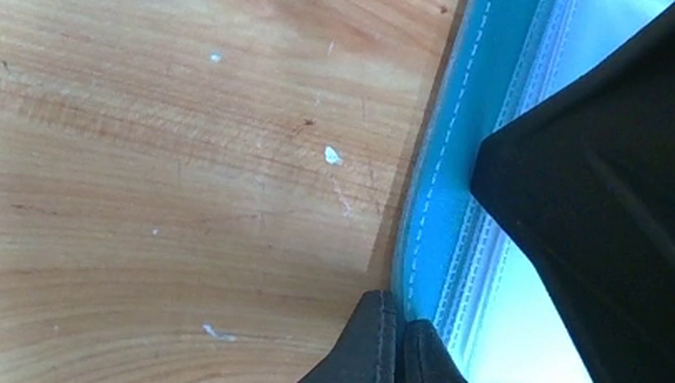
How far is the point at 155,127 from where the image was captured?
12.5 centimetres

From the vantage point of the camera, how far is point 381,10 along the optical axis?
141 millimetres

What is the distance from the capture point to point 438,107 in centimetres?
14.9

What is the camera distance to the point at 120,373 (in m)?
0.128

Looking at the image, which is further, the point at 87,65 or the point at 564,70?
the point at 564,70

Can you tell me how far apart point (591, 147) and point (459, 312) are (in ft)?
0.183

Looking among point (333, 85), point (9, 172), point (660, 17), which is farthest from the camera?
point (333, 85)

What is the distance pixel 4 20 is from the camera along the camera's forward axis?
11.3 centimetres

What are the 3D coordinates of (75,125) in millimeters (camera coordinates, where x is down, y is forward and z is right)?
(-10, 120, -41)

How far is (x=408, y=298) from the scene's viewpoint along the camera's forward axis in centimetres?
15.0

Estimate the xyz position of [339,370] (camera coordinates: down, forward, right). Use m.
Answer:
(0.028, 0.109, 0.001)

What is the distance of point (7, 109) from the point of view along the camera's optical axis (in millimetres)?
115

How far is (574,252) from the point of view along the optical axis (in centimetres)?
11.4

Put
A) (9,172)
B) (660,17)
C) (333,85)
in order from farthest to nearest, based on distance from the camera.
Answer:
(333,85) > (9,172) > (660,17)

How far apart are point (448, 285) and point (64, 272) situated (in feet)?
0.247

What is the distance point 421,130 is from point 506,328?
0.161 ft

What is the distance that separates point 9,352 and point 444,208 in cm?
8.4

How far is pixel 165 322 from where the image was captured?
13.1cm

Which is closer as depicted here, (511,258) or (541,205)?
(541,205)

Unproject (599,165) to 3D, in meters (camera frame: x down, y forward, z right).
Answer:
(-0.004, 0.108, 0.040)

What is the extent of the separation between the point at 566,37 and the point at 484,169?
3.9 cm

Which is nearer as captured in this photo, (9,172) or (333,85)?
(9,172)
